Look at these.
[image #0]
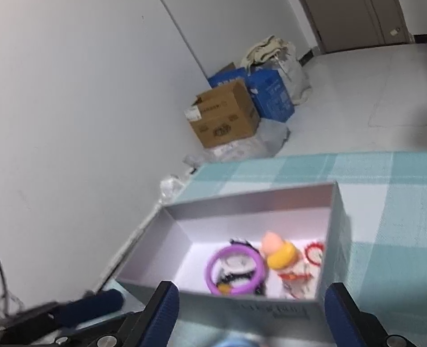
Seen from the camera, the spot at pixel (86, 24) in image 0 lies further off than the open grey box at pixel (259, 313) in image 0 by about 78.5cm.
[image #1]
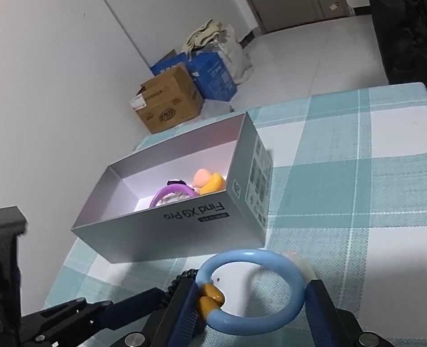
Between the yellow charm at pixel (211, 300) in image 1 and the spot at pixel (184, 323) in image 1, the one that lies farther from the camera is the yellow charm at pixel (211, 300) in image 1.
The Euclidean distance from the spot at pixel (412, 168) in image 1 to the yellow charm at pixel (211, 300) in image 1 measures 17.5cm.
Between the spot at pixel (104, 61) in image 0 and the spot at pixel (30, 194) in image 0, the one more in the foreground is the spot at pixel (30, 194) in image 0.
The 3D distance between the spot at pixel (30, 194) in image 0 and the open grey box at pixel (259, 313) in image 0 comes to 95.2cm.
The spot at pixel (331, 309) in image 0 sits 8.9cm from the camera.
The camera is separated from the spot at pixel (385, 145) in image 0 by 89.6cm.
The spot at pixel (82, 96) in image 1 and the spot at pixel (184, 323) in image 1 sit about 120.8cm from each other.
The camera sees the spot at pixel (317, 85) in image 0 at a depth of 169.0cm.
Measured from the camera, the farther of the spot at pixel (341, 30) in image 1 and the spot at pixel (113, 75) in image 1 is the spot at pixel (341, 30) in image 1.
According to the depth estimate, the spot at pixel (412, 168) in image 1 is 17.1cm from the camera.
